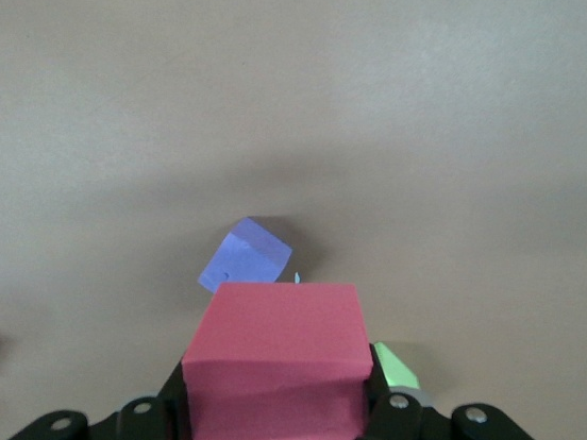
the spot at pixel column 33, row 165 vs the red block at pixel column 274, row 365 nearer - the red block at pixel column 274, row 365
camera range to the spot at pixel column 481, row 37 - 35 centimetres
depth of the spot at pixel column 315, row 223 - 41 centimetres
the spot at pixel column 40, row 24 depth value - 40 centimetres
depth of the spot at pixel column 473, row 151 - 37 centimetres
